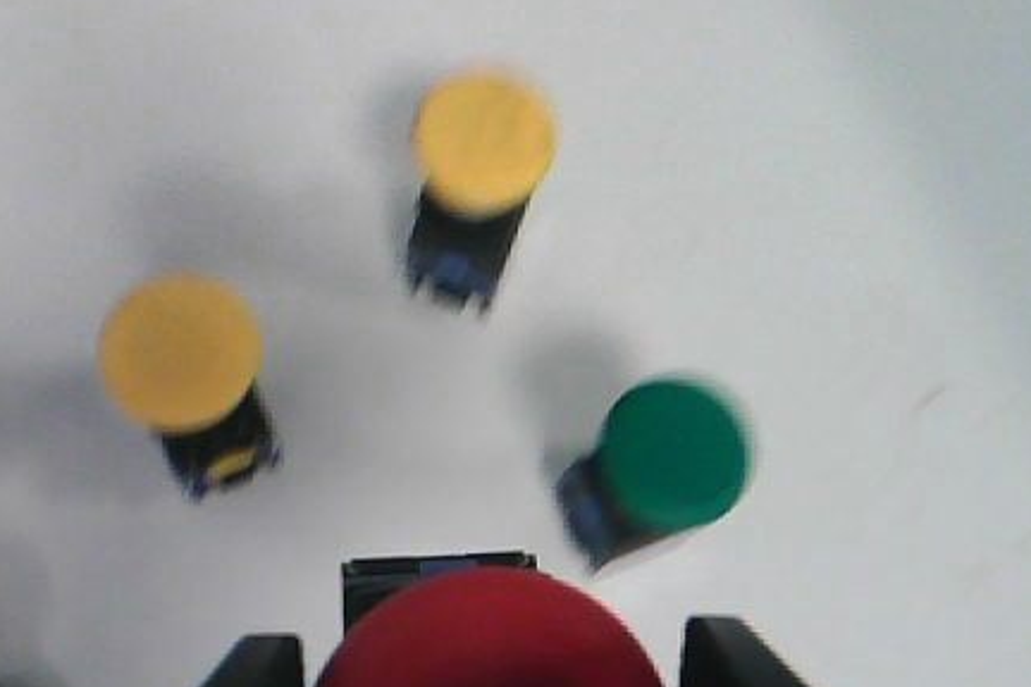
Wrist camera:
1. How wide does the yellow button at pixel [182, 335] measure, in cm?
The yellow button at pixel [182, 335] is approximately 3.9 cm in width.
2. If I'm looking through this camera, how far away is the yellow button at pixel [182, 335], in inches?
From where the picture was taken, the yellow button at pixel [182, 335] is about 11.3 in away.
